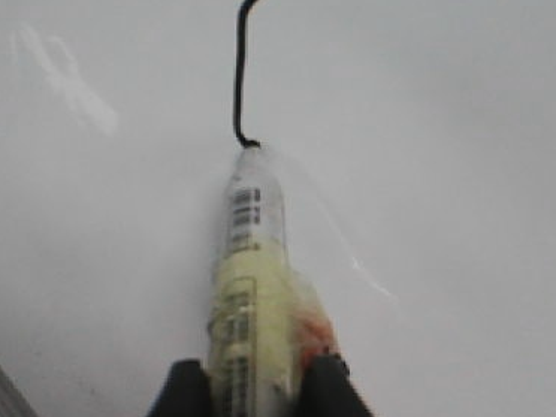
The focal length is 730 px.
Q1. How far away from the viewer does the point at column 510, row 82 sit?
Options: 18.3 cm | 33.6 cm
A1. 18.3 cm

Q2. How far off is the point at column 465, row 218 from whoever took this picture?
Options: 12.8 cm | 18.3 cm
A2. 18.3 cm

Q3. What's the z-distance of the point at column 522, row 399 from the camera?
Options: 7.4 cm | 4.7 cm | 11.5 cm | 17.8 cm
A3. 17.8 cm

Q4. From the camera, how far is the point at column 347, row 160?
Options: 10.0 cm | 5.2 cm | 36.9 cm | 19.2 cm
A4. 19.2 cm

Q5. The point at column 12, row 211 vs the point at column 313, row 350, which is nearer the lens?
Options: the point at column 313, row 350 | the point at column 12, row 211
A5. the point at column 313, row 350

